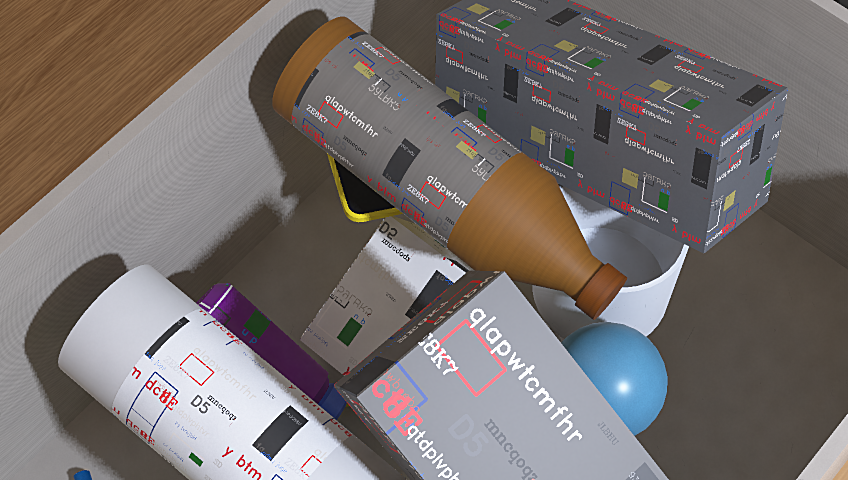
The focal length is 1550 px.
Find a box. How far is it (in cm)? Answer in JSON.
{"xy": [617, 111], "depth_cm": 83.9}
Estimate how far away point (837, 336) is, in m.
1.028
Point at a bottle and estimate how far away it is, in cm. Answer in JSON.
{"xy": [439, 164], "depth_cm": 84.3}
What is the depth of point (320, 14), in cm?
92.6
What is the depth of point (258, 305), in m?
1.033
